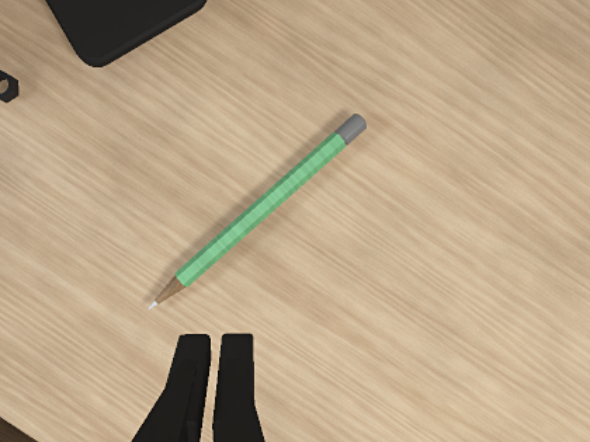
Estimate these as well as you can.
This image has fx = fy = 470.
The estimated depth of the pencil at (x=263, y=206) from the camera is 0.228 m.
The distance between the lens and the spot at (x=124, y=362) is 0.227 m.
Measured from the camera, the spot at (x=155, y=279) is 0.230 m away.
